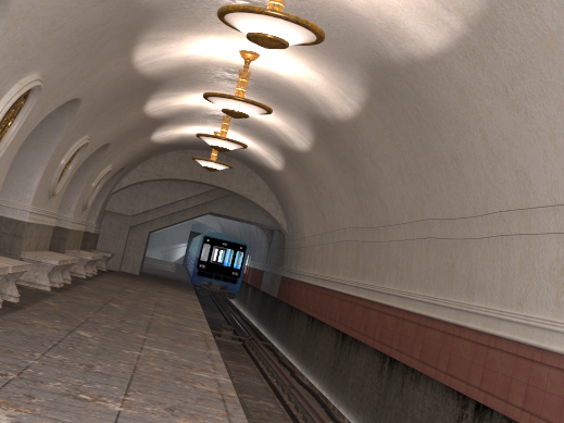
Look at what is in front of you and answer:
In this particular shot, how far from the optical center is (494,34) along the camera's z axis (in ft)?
26.2

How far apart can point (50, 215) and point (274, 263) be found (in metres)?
15.1

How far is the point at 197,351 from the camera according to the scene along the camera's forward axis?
437 inches

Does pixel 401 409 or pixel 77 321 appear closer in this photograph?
pixel 77 321

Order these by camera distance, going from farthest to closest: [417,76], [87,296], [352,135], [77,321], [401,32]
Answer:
[87,296], [352,135], [77,321], [417,76], [401,32]

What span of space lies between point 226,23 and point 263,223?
71.0 feet

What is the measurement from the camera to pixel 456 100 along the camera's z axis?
978cm

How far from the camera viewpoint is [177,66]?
14.7m

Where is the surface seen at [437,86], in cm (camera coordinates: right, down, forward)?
(162, -130, 1002)

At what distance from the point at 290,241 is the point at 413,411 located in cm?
1553

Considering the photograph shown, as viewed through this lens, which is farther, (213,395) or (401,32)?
(401,32)

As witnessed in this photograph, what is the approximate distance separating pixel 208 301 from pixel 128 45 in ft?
116

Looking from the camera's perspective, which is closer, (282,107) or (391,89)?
(391,89)

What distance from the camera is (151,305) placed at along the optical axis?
17.3 m

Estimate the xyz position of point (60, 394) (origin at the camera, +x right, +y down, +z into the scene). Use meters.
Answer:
(-1.47, 1.21, 6.41)

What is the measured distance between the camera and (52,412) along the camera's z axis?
574 centimetres

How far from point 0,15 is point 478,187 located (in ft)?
16.8

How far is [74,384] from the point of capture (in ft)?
22.7

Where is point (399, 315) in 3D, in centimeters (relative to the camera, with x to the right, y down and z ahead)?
(164, 146, 1356)

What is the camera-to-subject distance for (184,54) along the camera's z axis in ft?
45.5

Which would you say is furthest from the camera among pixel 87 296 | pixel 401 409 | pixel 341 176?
pixel 341 176

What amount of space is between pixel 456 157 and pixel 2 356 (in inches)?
214

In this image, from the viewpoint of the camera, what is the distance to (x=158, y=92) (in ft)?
54.9
